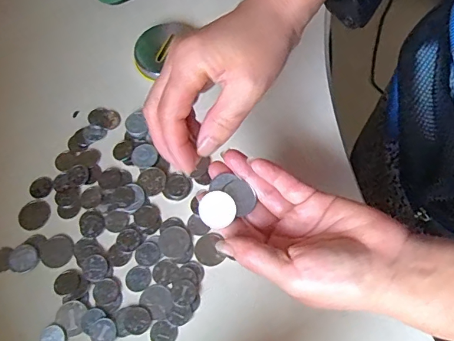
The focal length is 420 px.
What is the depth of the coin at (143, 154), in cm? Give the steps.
Edge pixels: (130, 157), (158, 157)
Real span ≈ 2.3 cm
Span in the image = 158 − 130 = 28 px
Distance = focal length × real span ÷ span in the image = 420 × 2.3 ÷ 28 = 34.5 cm
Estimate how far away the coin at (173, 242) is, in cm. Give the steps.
Edge pixels: (158, 242), (192, 242)
Real span ≈ 2.6 cm
Span in the image = 192 − 158 = 34 px
Distance = focal length × real span ÷ span in the image = 420 × 2.6 ÷ 34 = 32.1 cm
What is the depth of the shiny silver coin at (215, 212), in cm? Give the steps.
Edge pixels: (217, 190), (217, 230)
Real span ≈ 2.6 cm
Span in the image = 230 − 190 = 40 px
Distance = focal length × real span ÷ span in the image = 420 × 2.6 ÷ 40 = 27.3 cm
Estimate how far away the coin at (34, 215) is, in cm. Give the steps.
Edge pixels: (18, 215), (50, 215)
Real span ≈ 2.6 cm
Span in the image = 50 − 18 = 32 px
Distance = focal length × real span ÷ span in the image = 420 × 2.6 ÷ 32 = 34.1 cm
